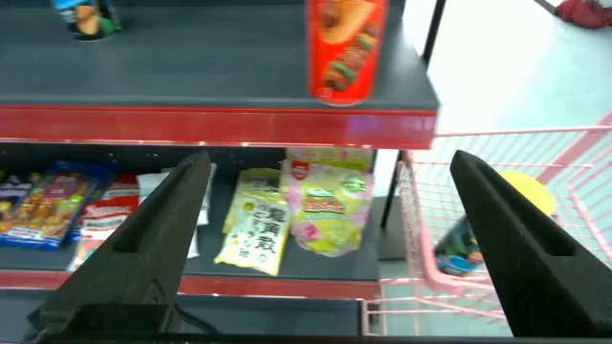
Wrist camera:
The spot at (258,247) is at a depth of 0.655 meters.
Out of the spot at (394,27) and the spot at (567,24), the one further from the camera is the spot at (567,24).
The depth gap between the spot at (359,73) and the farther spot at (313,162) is 0.291 meters.
